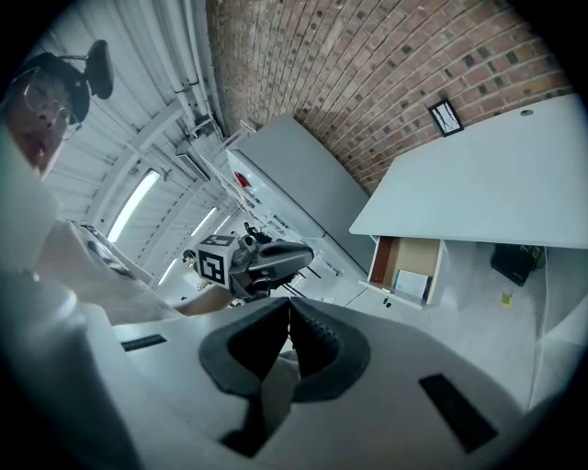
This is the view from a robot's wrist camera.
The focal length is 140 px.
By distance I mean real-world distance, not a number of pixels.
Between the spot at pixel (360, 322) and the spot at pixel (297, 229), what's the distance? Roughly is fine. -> About 47 in.
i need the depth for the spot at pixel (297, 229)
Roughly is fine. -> About 49 in.
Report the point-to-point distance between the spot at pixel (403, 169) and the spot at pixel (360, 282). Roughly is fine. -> About 23 in.
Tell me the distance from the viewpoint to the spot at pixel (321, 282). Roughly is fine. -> About 68 in.
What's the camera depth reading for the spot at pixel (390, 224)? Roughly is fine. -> About 16 in.
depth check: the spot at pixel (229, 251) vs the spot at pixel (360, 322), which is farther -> The spot at pixel (229, 251).
